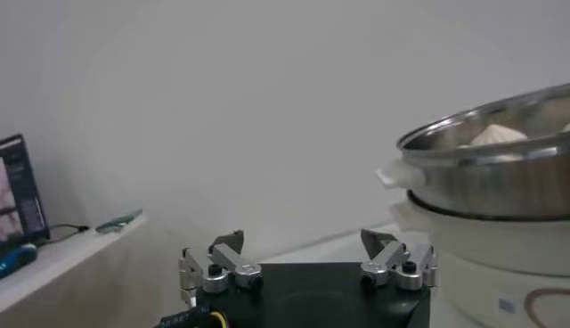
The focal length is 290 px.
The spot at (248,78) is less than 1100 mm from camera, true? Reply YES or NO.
YES
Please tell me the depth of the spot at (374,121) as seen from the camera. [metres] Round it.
about 0.65 m
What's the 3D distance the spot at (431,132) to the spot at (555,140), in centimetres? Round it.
about 24 cm
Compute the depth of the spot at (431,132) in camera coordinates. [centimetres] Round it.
about 46 cm
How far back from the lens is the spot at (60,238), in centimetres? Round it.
about 68 cm
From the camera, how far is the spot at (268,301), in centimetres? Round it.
about 14 cm
